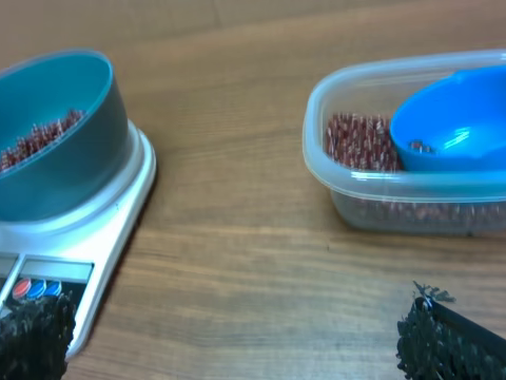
**Question:** Sideways and up-down adjustment to point the claw at the small blue plastic scoop? Reply in plain English.
**Answer:** The planar move that aligns the end effector with the small blue plastic scoop is 16.2 cm right and 1.7 cm up.

**Question:** Hey, is the scale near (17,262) within 30 cm of your fingertips right now?
**Answer:** Yes

**Question:** The blue bowl near (59,82): how do the jaws need to move on all three axes to get there? Reply in plain English.
**Answer:** The end effector reaches the blue bowl near (59,82) with its fingertips after moving 17.9 cm left, 2.8 cm up and 26.7 cm forward.

**Question:** How far must I push the gripper forward so the fingertips line up with the small blue plastic scoop? Reply in plain English.
**Answer:** Along the gripper's pointing direction, the small blue plastic scoop lies ahead of the fingertips by 15.8 cm.

